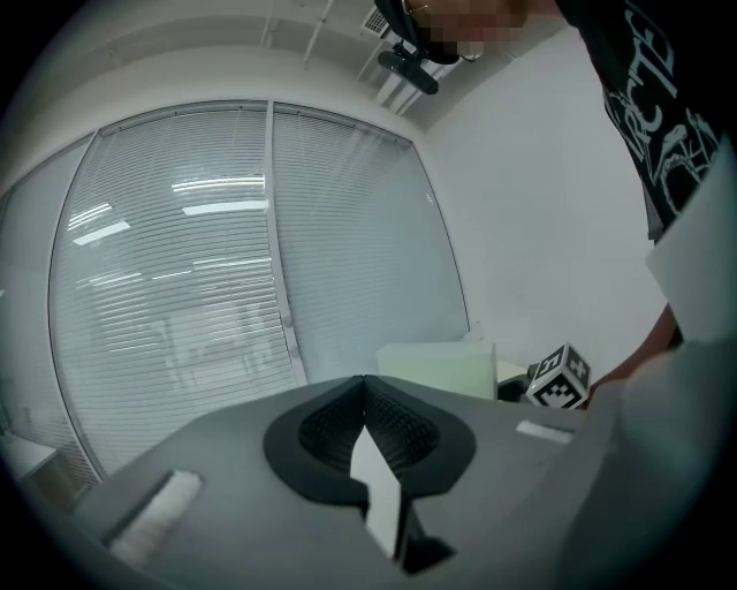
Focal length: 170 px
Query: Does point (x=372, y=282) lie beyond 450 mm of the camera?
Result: yes
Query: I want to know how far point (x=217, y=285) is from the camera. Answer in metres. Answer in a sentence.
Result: From the viewpoint of this photo, point (x=217, y=285) is 0.451 m away.
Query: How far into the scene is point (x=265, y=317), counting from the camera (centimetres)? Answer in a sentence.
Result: The distance from the camera to point (x=265, y=317) is 51.8 cm.
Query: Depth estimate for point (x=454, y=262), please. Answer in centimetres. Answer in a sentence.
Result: Point (x=454, y=262) has a depth from the camera of 111.5 cm.
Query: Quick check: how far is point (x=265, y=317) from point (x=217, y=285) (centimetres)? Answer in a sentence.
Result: The segment joining point (x=265, y=317) and point (x=217, y=285) has a length of 19.1 cm.
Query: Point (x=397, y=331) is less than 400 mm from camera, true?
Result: no
